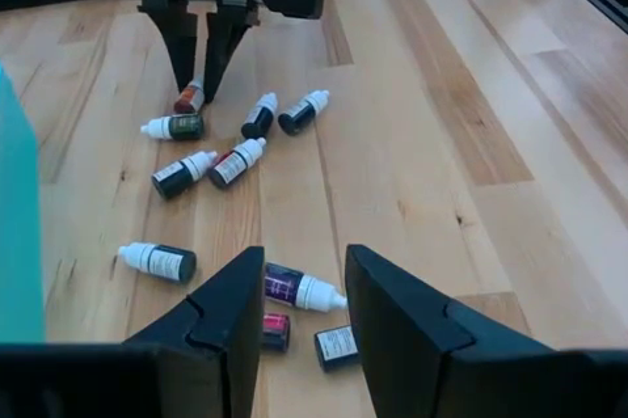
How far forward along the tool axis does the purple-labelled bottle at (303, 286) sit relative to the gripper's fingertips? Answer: 3.8 inches.
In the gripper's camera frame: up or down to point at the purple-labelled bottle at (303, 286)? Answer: Down.
